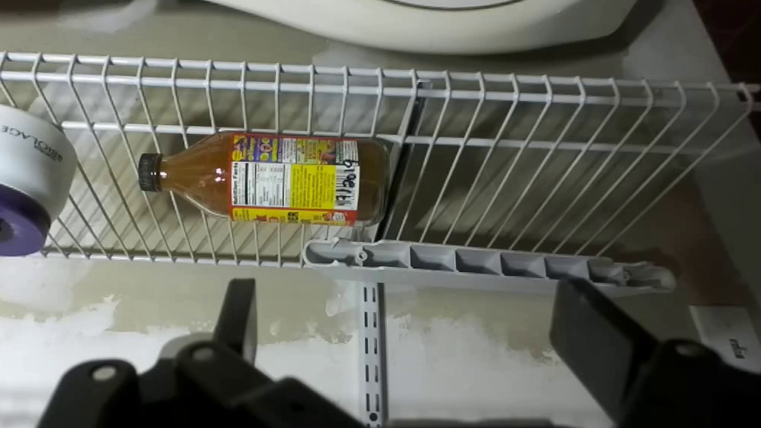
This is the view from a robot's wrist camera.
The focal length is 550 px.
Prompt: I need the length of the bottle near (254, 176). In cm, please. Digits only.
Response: 18.9

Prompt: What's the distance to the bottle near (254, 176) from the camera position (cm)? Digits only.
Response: 40.9

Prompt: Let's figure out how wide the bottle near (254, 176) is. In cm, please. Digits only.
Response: 6.5

